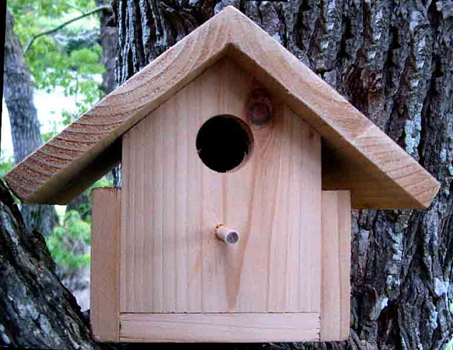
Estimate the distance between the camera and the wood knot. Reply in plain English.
I'd say 59.4 centimeters.
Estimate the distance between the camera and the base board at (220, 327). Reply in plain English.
I'd say 58.8 centimeters.
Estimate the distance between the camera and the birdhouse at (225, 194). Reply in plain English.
I'd say 58.7 centimeters.
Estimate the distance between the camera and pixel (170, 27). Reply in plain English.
I'd say 71.4 centimeters.
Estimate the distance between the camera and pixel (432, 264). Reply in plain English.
I'd say 76.0 centimeters.
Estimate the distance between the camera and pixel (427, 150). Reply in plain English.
I'd say 75.0 centimeters.
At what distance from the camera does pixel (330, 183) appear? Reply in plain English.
About 65.4 centimeters.
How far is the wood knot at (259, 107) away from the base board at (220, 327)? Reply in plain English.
Estimated: 14.3 centimeters.
